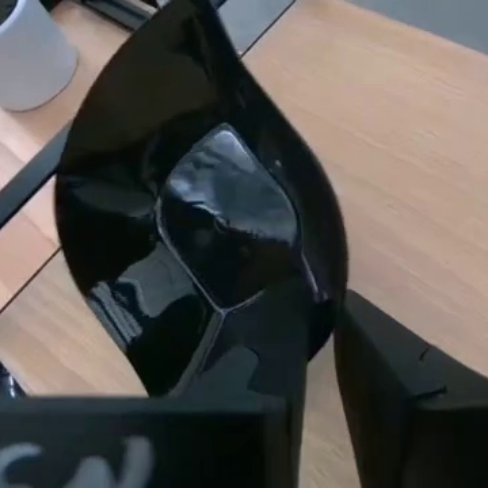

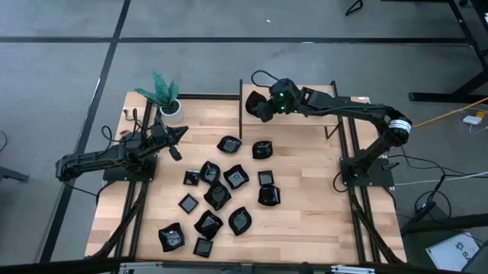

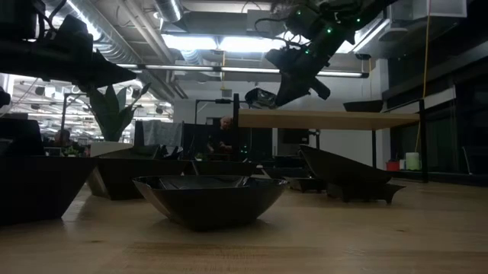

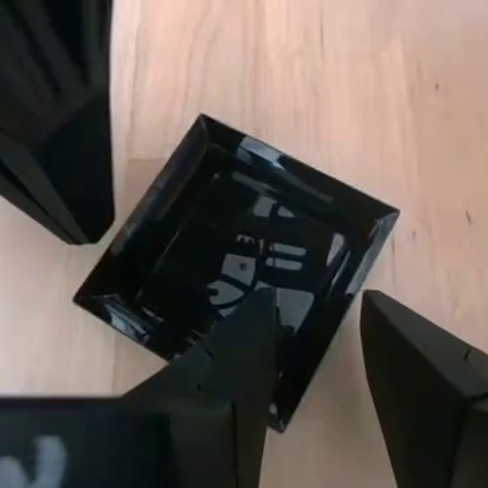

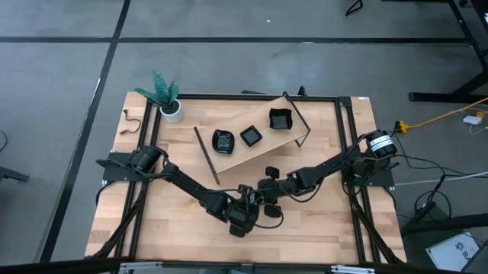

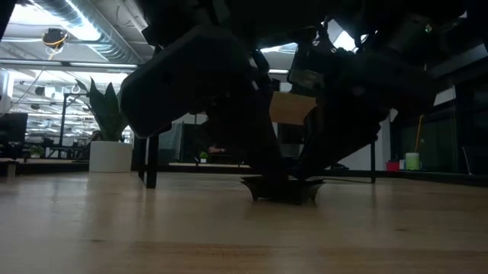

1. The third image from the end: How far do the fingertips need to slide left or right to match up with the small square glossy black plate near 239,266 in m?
Left 0.02 m
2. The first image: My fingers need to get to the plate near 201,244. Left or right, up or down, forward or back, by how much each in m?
Left 0.03 m, up 0.01 m and forward 0.02 m
